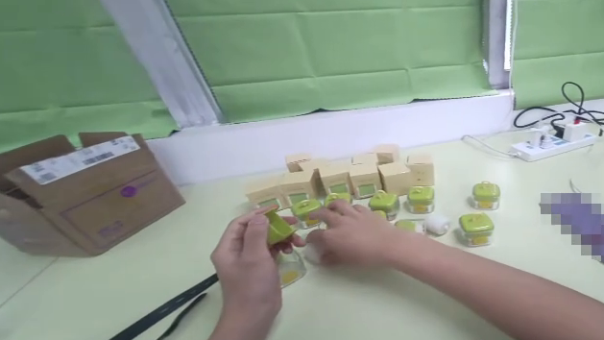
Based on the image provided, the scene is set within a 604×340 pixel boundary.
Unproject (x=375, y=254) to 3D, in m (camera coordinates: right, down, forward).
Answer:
(0.079, 0.125, 0.355)

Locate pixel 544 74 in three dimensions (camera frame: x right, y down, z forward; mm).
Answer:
(629, -342, 640)

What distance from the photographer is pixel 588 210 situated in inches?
13.66

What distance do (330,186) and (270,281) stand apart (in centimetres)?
28.4

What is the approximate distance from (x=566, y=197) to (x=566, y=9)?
2.114ft

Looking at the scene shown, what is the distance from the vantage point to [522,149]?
1.888 feet

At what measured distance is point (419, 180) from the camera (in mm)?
577

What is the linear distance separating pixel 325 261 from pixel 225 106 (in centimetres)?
56.8

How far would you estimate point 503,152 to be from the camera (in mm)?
608

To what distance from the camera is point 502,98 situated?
26.85 inches

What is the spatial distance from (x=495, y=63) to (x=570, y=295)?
750 mm

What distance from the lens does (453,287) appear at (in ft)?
0.922

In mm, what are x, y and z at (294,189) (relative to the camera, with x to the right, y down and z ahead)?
(-9, 46, 616)

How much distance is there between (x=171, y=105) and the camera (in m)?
0.825

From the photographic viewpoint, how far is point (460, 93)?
0.758 m

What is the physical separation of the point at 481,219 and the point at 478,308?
16.8cm

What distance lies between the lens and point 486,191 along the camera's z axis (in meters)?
0.452
